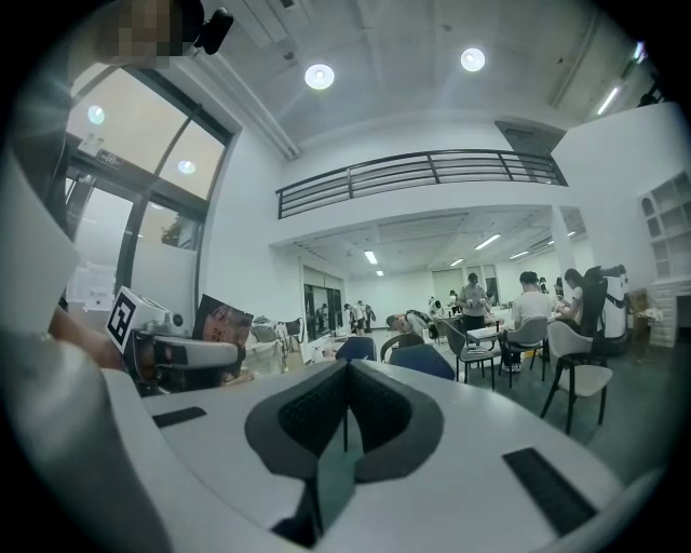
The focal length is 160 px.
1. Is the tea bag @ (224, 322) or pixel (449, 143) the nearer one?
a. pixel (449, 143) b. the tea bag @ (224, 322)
b
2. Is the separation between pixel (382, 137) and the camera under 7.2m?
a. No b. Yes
b
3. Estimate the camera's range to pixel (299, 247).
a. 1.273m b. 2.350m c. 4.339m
c
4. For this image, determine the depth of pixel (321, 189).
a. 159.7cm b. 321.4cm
b
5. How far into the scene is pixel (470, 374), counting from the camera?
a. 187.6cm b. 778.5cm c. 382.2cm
a
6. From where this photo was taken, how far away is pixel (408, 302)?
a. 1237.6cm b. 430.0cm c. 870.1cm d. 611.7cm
d
